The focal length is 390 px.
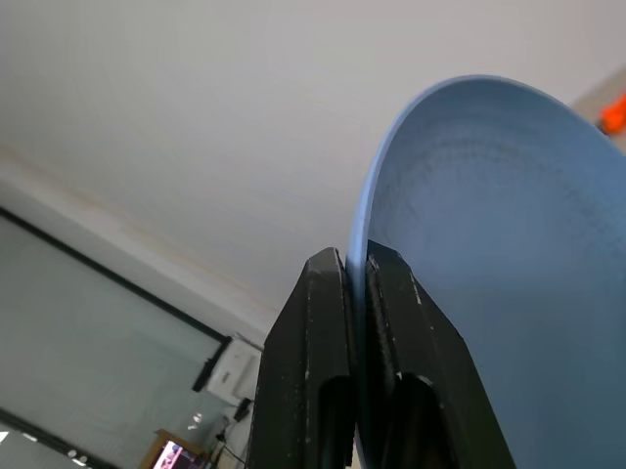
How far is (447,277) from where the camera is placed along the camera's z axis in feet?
0.436

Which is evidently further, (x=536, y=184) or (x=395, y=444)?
(x=536, y=184)

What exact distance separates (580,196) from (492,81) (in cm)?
7.8

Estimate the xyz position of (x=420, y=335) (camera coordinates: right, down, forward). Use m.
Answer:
(0.019, 0.017, 0.064)

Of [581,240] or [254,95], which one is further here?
[254,95]

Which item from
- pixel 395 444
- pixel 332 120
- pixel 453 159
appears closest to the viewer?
pixel 395 444

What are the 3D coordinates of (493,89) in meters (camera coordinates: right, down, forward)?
(0.070, -0.055, 0.145)

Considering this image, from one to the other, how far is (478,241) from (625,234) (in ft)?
0.283

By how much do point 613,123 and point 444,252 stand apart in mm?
493

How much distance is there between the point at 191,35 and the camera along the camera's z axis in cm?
83.2

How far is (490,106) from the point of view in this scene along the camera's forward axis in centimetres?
14.8

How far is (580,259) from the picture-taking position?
170 millimetres

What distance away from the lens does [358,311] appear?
7.6 centimetres

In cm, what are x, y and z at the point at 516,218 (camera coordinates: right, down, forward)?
(8.7, -0.7, 15.9)

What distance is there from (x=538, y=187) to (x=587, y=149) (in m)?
0.031

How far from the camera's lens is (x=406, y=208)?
12.6cm

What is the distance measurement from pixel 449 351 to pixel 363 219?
3.2 cm

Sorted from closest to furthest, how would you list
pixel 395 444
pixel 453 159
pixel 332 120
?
pixel 395 444 < pixel 453 159 < pixel 332 120

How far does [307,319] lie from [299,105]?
844 mm

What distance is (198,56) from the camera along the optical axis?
85.9cm

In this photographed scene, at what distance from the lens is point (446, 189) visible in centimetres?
14.0

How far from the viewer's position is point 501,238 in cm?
15.2
